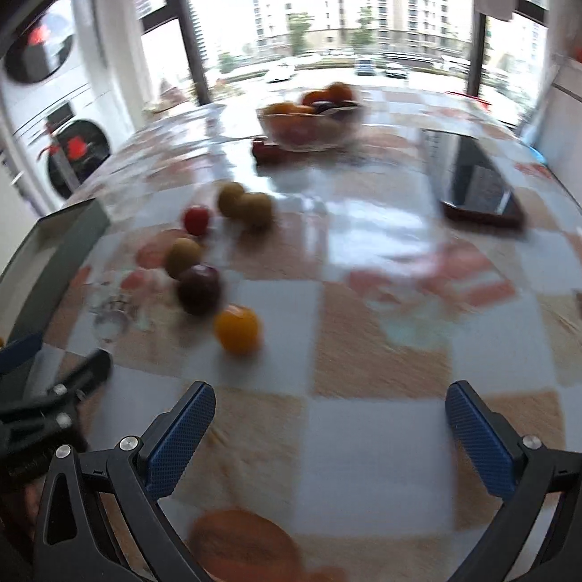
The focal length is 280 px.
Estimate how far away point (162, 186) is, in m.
0.24
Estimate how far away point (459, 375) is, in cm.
11.5
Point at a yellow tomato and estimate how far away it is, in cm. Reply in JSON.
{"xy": [236, 329], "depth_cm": 11.7}
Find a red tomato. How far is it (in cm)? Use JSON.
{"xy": [196, 220], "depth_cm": 17.0}
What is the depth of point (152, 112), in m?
1.02
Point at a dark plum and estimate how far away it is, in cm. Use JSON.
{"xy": [199, 289], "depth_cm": 13.1}
